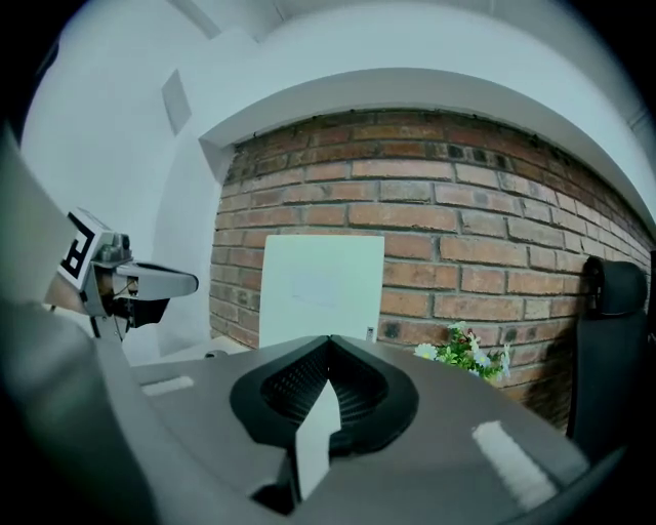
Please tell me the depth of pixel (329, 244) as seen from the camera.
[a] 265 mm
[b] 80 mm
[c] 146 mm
[a]

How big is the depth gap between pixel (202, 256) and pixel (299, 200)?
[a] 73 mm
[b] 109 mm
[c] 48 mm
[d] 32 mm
[a]

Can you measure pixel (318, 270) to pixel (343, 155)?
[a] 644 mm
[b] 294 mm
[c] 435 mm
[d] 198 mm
[b]

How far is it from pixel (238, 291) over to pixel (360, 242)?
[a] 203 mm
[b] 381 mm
[b]

